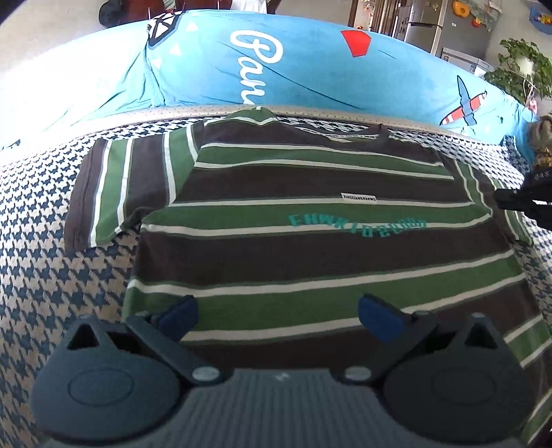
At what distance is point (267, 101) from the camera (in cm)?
36.7

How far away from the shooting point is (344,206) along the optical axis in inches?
9.07

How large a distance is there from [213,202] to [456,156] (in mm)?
412

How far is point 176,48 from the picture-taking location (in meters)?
0.29

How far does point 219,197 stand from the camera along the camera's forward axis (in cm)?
21.7

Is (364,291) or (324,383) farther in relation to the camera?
(364,291)

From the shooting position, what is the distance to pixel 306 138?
29.2 cm

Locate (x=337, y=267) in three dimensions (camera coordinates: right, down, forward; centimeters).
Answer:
(4.1, 2.2, 18.6)

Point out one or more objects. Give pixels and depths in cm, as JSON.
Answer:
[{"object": "blue cushion", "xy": [213, 69], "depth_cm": 32.2}, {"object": "striped shirt", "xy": [311, 248], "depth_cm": 19.5}]

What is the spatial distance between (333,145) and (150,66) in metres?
0.31

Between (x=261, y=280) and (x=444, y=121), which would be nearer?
(x=261, y=280)

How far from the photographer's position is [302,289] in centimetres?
17.1

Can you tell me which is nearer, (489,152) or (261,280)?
(261,280)

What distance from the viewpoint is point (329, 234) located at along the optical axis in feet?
0.68

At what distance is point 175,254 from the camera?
0.566ft

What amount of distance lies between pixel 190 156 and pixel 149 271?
5.48 inches

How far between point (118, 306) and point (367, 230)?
0.21 meters

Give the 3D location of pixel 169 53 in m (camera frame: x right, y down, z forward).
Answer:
(-0.172, -0.282, 0.291)
